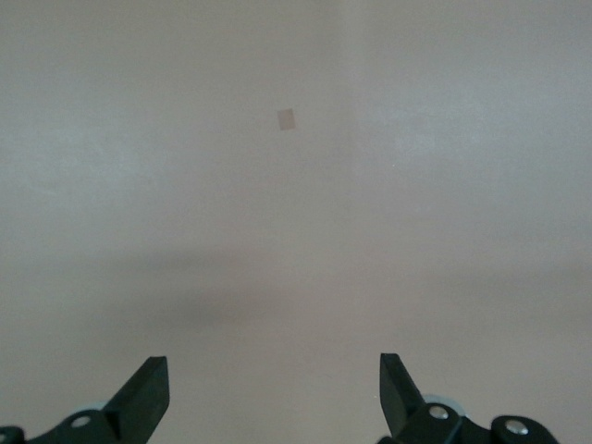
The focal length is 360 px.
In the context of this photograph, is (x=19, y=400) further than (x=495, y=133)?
Yes

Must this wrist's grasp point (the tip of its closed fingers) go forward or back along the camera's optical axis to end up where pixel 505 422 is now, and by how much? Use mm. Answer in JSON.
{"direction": "back", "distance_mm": 66}

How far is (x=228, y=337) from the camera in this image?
0.588 m

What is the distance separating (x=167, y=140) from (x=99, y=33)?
0.184m

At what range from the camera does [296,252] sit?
567 mm

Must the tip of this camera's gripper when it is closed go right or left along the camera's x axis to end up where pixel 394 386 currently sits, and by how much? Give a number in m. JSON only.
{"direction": "right", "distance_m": 0.044}

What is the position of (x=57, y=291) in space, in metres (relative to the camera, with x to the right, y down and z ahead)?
(-0.396, 0.108, 0.583)

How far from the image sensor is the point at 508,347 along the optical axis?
1.906ft

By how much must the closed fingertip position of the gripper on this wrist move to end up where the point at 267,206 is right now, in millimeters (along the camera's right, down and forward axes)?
(-38, -92, 395)

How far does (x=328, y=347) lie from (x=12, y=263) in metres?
0.533

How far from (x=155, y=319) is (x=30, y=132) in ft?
1.150

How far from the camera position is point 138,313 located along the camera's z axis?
58.6cm

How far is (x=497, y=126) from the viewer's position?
53.6cm

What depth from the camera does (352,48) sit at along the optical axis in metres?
0.526

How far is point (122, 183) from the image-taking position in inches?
21.99

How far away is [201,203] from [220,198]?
32 millimetres

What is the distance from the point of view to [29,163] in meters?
0.557

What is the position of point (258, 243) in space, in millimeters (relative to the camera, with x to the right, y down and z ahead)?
(-64, 28, 567)

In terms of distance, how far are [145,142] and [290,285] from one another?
12.46 inches

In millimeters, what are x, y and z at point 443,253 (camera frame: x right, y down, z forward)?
(228, 44, 563)

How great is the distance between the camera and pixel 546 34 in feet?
1.701

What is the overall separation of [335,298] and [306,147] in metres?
0.242

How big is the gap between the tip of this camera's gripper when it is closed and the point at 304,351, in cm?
44.8
